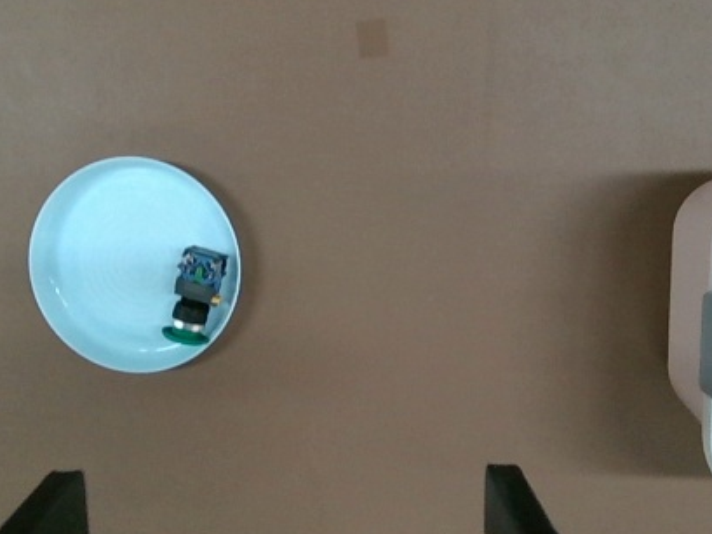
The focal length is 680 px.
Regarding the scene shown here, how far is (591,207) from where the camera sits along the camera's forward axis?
55.0 centimetres

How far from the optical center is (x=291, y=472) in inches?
23.75

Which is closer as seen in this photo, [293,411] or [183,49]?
[183,49]

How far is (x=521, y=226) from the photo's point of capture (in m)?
0.56

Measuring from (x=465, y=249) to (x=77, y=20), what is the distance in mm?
378

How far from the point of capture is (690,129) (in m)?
0.54

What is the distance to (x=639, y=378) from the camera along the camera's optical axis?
57.2 cm

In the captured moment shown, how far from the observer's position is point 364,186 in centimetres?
55.8

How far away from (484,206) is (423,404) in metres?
0.18

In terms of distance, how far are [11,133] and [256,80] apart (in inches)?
8.70

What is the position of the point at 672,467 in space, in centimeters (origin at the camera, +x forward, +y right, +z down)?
(58.3, 26.5, 16.7)

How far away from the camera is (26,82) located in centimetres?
55.8

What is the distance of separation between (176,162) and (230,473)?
27.8 centimetres

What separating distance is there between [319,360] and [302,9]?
0.29 meters

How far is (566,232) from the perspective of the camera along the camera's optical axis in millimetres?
555

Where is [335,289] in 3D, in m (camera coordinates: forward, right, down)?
(0.574, -0.018, 0.018)

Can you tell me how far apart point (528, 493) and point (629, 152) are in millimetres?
463

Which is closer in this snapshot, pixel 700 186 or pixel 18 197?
pixel 700 186

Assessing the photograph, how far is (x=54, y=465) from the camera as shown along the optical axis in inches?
24.24

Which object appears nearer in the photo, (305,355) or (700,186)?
(700,186)

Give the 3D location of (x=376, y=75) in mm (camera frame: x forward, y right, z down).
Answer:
(541, 17, -156)
